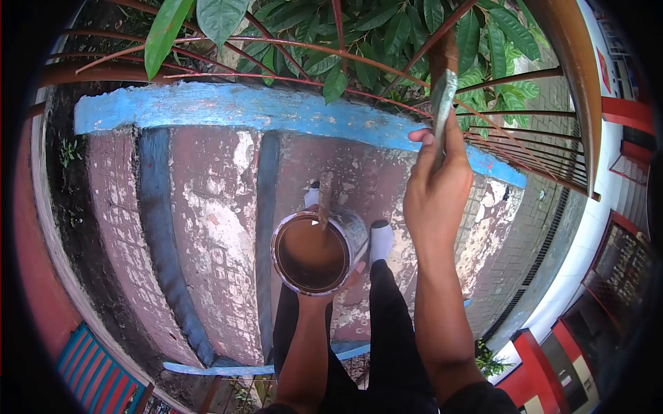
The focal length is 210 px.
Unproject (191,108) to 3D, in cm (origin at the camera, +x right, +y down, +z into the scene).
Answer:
(-41.0, -27.0, 44.0)

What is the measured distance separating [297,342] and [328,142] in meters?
0.640

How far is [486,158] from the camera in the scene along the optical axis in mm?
1010

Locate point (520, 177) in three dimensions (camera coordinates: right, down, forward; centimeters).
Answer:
(160.4, -24.8, 135.5)

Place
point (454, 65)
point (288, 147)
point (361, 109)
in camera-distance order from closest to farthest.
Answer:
point (454, 65), point (361, 109), point (288, 147)

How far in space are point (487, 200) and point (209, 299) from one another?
73.10 inches

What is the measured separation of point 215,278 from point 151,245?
29.6 centimetres

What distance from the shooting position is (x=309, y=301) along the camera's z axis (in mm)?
320

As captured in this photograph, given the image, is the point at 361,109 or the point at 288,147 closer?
the point at 361,109

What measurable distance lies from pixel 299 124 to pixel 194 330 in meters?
1.107

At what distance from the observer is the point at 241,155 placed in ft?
1.830

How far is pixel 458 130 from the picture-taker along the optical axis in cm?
19.4

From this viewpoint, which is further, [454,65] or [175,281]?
[175,281]

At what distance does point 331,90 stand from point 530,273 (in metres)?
3.482

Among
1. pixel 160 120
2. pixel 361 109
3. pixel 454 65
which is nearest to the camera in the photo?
pixel 454 65

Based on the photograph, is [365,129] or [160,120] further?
[365,129]

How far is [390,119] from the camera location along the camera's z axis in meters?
0.694

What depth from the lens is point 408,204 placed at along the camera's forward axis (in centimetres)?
21.5

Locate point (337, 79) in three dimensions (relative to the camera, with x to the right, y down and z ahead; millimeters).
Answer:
(-4, -255, 375)

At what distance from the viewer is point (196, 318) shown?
31.65 inches

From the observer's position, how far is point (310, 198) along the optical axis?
0.768 metres

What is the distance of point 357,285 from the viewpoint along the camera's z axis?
1.135 m

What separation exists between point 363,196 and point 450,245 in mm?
597
